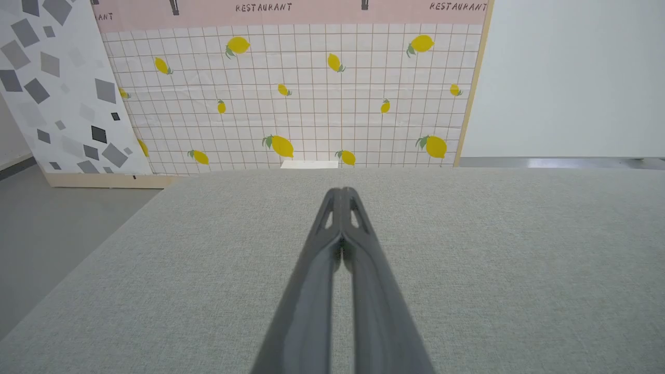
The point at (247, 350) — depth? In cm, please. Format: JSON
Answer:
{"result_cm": 20.0}
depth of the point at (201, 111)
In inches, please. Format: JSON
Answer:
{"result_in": 36.7}
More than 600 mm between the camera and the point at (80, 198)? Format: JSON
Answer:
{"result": true}
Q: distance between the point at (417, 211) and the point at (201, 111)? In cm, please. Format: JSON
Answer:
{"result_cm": 89.0}
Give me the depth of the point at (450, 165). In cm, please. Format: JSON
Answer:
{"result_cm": 97.4}
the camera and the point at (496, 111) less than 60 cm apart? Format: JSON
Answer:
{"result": false}
